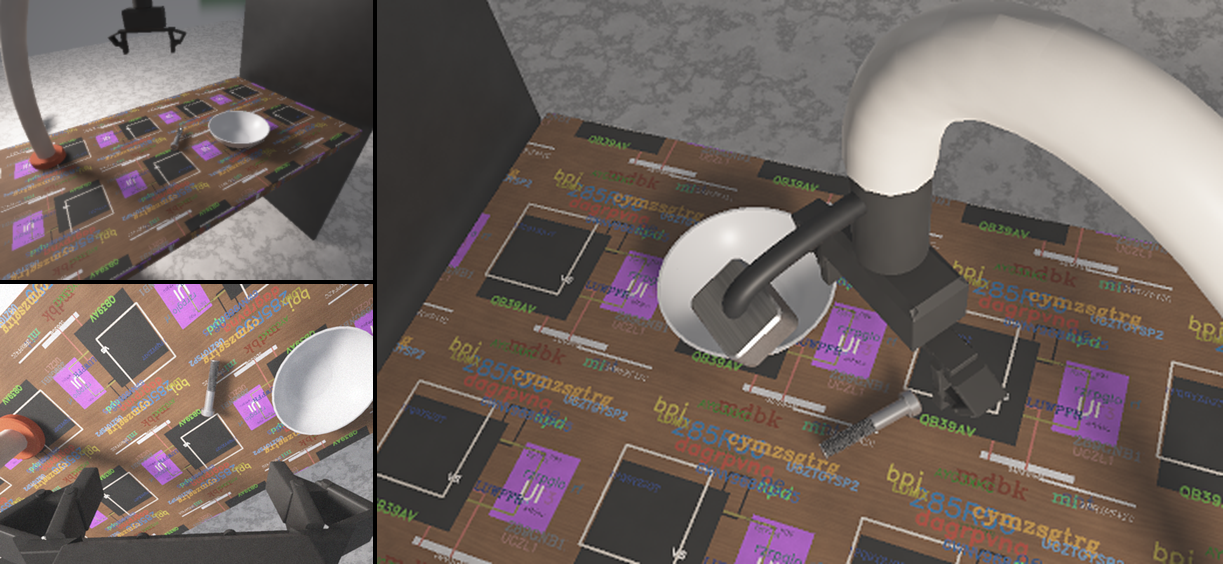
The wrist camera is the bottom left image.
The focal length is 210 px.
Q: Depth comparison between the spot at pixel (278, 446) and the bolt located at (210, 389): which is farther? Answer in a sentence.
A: The spot at pixel (278, 446) is further away.
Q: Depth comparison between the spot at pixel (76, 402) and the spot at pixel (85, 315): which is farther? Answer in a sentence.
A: The spot at pixel (76, 402) is further away.
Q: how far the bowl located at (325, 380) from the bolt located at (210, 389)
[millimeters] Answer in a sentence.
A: The distance is about 207mm.
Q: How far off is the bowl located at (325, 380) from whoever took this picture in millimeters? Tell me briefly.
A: Close to 374mm.
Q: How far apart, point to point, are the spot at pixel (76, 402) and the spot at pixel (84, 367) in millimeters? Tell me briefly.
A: Roughly 70mm in a straight line.
